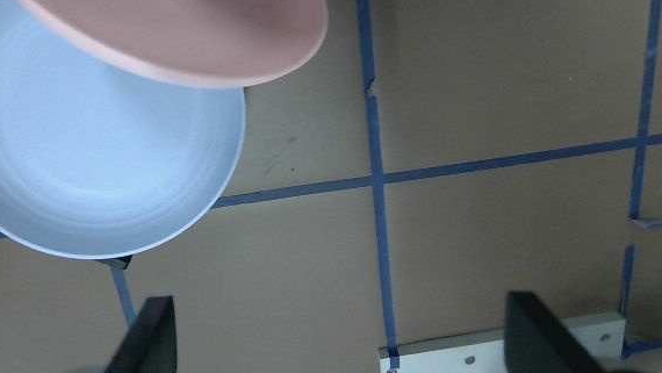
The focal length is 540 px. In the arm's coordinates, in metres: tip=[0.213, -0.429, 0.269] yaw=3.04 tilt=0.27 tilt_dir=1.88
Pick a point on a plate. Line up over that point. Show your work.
Plate: at (87, 158)
Going straight down, the gripper lands at: (268, 64)
Error right in the picture ≈ -0.139 m
Error up in the picture ≈ -0.057 m
Picture right, in the arm's axes = (cos(yaw), sin(yaw)) = (cos(3.04), sin(3.04)) = (-0.995, 0.101)
Picture up, in the arm's axes = (-sin(yaw), cos(yaw)) = (-0.101, -0.995)
Move = error right · picture right + error up · picture up = -0.139 · (-0.995, 0.101) + (-0.057) · (-0.101, -0.995) = (0.144, 0.043) m
New position = tip + move = (0.213, -0.429) + (0.144, 0.043) = (0.357, -0.386) m
Distance to move = √(0.144² + 0.043²) = 0.150 m
Lined up before moving (within 0.02 m)? 0.150 ≥ 0.02, so no
